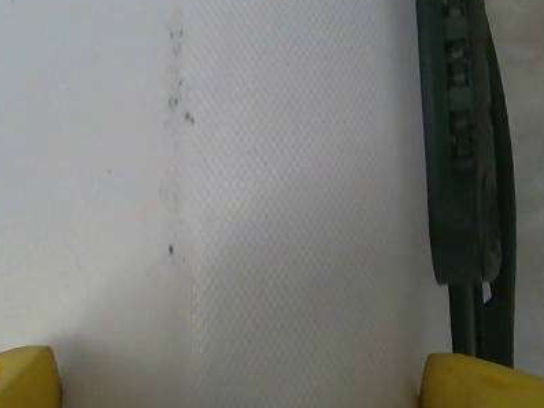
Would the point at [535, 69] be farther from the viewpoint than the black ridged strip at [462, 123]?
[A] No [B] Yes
[B] Yes
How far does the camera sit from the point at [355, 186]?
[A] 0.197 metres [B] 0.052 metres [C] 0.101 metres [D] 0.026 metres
[C] 0.101 metres
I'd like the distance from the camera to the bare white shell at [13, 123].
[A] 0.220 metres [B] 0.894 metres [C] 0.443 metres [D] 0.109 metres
[D] 0.109 metres
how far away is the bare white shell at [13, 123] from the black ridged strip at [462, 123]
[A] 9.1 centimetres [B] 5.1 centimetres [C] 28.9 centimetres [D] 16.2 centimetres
[A] 9.1 centimetres
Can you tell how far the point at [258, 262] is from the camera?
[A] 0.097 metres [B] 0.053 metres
[A] 0.097 metres
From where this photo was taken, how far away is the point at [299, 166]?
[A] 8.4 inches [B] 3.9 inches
[B] 3.9 inches
